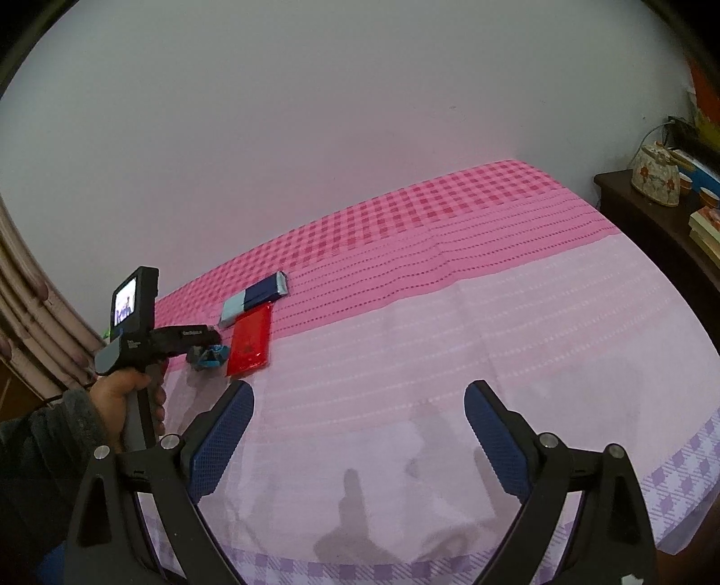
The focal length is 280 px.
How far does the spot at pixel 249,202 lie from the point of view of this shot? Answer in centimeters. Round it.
50 centimeters.
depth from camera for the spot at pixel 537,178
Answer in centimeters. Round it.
36 centimeters.
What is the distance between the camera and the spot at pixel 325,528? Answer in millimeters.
154 millimeters.
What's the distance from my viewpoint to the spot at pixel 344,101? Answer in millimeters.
379 millimeters.
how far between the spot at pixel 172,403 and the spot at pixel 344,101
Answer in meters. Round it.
0.55 meters.
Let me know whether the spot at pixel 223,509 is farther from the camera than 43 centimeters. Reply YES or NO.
NO.
